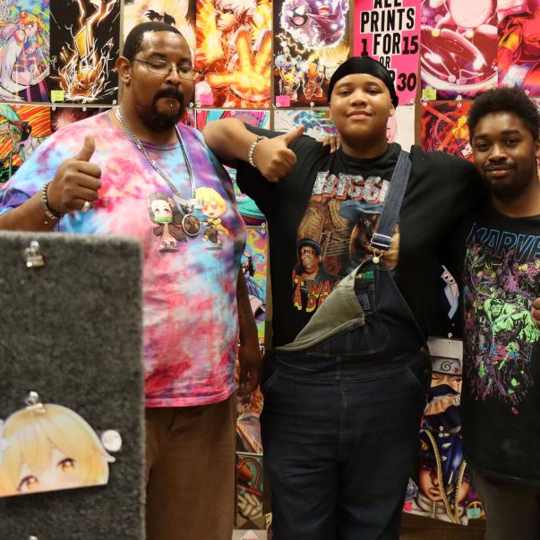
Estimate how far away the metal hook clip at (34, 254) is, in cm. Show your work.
Edge pixels: (33, 240), (33, 268)
Actual size ≈ 3.6 cm
Size in the image = 268 − 240 = 28 px
Focal length ≈ 720 px
Distance = focal length × actual size / size in the image = 720 × 3.6 / 28 = 92.6 cm
